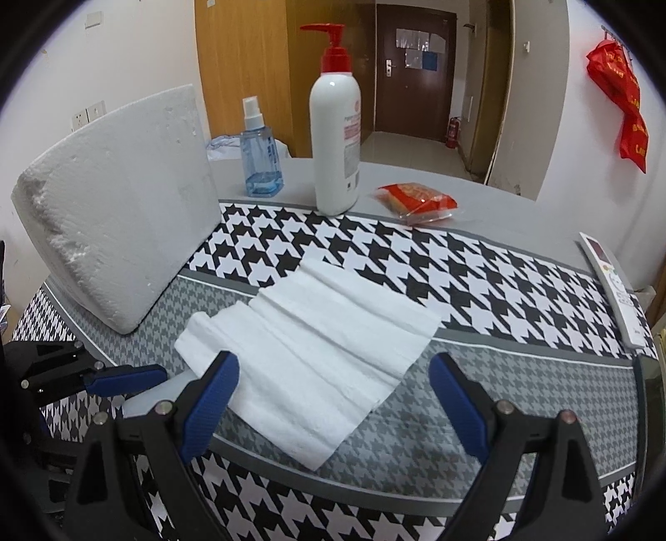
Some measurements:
Prompt: Work out how far point x=409, y=179 is from the camera's viewpoint.
[a] 3.4 inches
[b] 8.0 inches
[c] 5.2 inches
[d] 12.2 inches
Response: d

Prompt: At what distance from the camera does point x=515, y=370 appear?
[a] 2.9 inches
[b] 5.2 inches
[c] 9.3 inches
[d] 16.8 inches
Response: b

Prompt: Looking at this photo, what's the depth of point x=216, y=132?
[a] 9.5 inches
[b] 27.8 inches
[c] 47.6 inches
[d] 16.3 inches
Response: c

Prompt: Is point x=505, y=274 farther from the camera than point x=490, y=239, or is it the other way around?
[a] point x=490, y=239
[b] point x=505, y=274
Response: a

Prompt: If you measured from the camera, would point x=486, y=197 or point x=235, y=226 be closer?
[a] point x=235, y=226
[b] point x=486, y=197
Response: a

